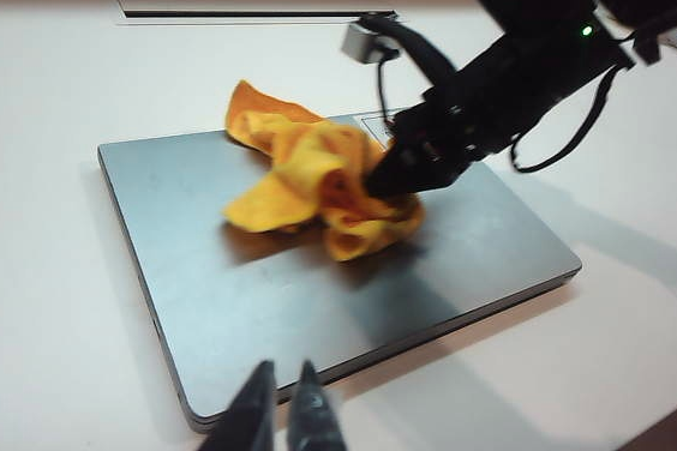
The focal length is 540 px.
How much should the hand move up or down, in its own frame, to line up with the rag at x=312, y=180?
11.5cm down
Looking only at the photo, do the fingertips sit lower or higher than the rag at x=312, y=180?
Lower
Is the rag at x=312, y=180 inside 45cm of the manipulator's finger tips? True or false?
True
